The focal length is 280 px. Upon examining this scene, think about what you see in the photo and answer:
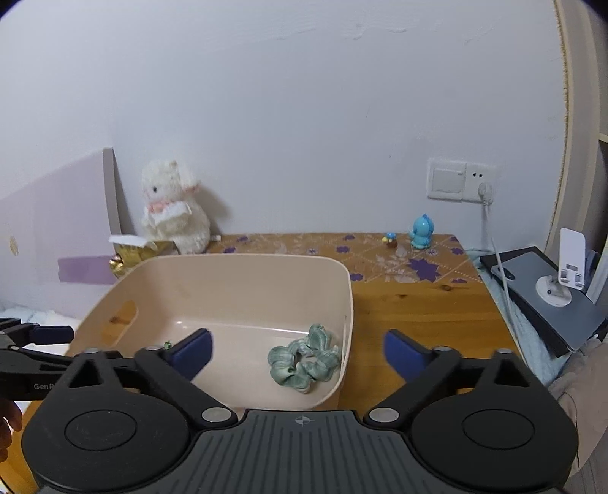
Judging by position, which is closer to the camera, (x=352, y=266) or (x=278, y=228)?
(x=352, y=266)

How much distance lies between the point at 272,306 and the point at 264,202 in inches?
13.41

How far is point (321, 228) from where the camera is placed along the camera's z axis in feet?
2.19

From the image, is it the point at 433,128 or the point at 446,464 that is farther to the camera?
the point at 433,128

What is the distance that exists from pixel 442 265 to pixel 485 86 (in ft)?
1.36

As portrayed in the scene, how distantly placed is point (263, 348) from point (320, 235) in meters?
0.36

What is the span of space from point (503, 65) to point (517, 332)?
568mm

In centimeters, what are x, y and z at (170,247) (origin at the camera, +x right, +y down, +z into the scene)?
(-28.6, -4.1, 55.4)

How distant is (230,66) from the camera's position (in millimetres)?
481

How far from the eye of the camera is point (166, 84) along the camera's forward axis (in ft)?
1.66

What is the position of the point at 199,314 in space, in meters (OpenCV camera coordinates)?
(-0.165, 0.073, 0.417)

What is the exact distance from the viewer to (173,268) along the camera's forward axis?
381mm

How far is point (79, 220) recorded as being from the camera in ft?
2.09

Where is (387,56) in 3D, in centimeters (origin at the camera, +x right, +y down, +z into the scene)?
(16.5, -42.5, 43.7)

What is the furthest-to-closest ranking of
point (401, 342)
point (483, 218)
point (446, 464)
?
point (483, 218)
point (401, 342)
point (446, 464)

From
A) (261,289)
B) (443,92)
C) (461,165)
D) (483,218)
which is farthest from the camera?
(483,218)

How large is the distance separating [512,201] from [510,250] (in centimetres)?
12.8

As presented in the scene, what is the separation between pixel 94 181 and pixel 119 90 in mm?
256

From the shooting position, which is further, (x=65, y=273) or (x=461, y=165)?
(x=65, y=273)

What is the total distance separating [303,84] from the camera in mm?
495

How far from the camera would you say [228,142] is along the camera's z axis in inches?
22.77

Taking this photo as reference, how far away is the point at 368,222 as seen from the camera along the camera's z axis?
2.114 ft

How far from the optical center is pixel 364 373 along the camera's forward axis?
32.9 centimetres
